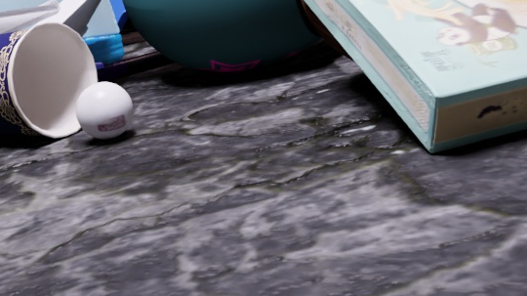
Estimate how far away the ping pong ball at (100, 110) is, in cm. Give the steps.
Edges: (104, 81), (104, 140)
Actual size ≈ 4.1 cm
Size in the image = 140 - 81 = 59 px
Focal length ≈ 900 px
Distance from the camera = focal length × actual size / size in the image = 900 × 4.1 / 59 = 62.5 cm
